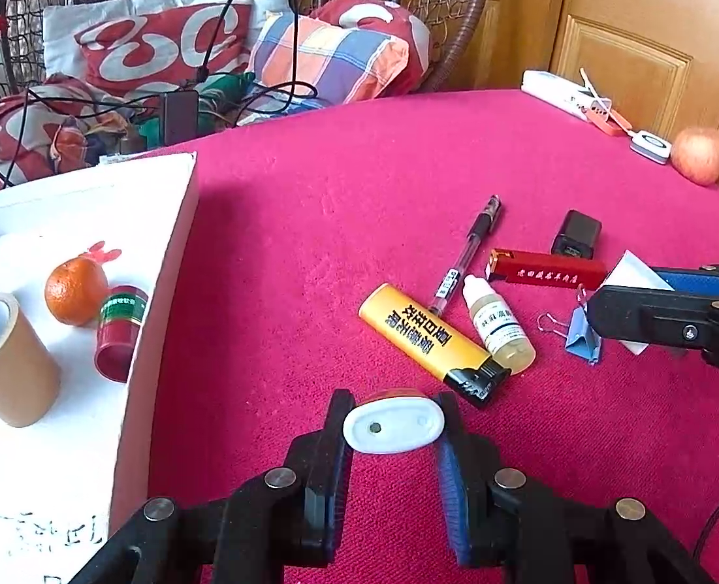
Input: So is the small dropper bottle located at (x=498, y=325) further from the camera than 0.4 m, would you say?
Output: No
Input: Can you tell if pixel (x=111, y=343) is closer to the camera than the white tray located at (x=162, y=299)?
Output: Yes
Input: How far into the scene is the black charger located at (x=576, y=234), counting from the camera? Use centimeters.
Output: Approximately 24.3 cm.
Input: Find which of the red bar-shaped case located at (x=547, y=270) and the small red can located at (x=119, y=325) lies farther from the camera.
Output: The red bar-shaped case is deeper.
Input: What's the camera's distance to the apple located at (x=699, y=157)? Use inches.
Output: Around 14.2 in.
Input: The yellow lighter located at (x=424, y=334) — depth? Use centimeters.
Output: It's 18.5 cm away.
